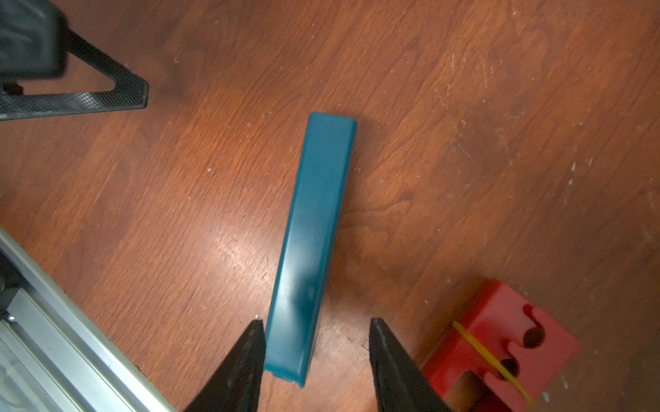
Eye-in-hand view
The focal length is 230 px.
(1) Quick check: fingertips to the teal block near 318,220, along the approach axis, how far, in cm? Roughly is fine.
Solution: about 4 centimeters
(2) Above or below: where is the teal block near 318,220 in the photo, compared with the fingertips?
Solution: above
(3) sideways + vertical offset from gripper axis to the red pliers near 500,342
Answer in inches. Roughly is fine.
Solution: right 4 inches; down 1 inch
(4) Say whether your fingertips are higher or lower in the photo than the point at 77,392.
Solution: higher
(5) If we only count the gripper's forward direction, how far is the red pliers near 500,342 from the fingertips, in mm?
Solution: about 16 millimeters
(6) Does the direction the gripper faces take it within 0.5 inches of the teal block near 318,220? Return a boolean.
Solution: false
